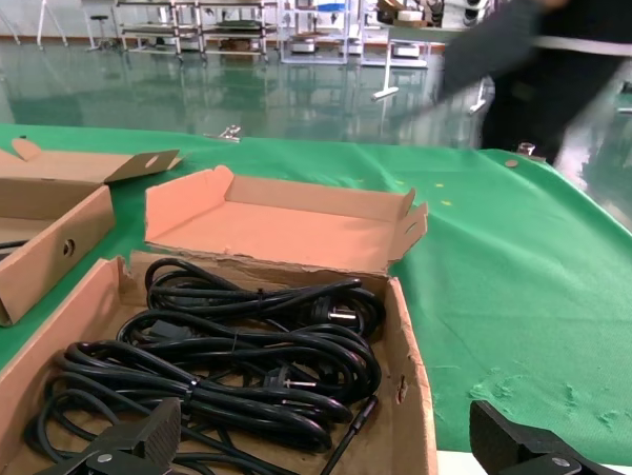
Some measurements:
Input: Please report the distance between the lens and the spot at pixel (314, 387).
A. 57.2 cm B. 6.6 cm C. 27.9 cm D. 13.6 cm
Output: C
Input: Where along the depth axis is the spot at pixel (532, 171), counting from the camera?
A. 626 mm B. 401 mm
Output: A
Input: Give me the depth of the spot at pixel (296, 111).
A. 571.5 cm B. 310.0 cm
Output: B
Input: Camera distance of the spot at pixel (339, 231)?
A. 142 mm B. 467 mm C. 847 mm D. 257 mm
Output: B
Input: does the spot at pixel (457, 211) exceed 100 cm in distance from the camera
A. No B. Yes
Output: A
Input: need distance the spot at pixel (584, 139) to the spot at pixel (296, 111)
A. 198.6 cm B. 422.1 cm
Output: A
